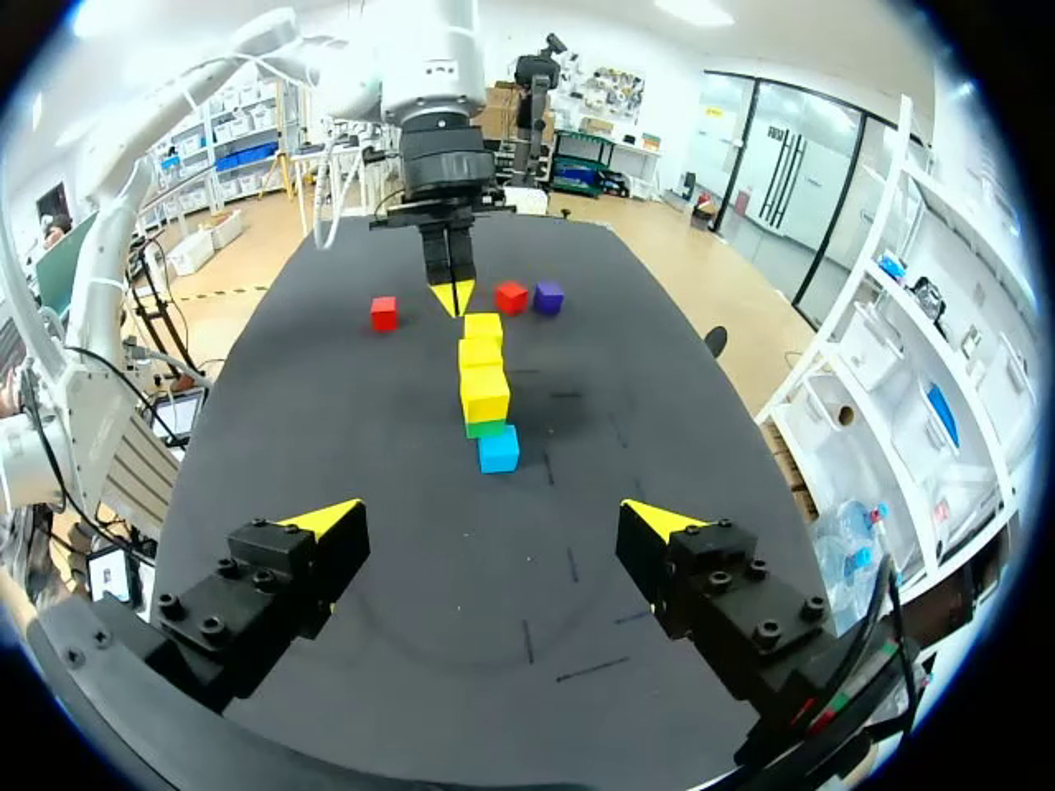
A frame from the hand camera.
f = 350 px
camera-relative depth of the purple cube at pixel (548, 292) versus the blue cube at pixel (500, 452): closer or farther? Answer: farther
Quick one: is the red cube at pixel (511, 295) closer to the lens than the blue cube at pixel (500, 452), or farther? Answer: farther
If the robot picked up the purple cube at pixel (548, 292) and set it down at the yellow cube at pixel (485, 388), would the object move farther from the camera or closer to the camera? Answer: closer
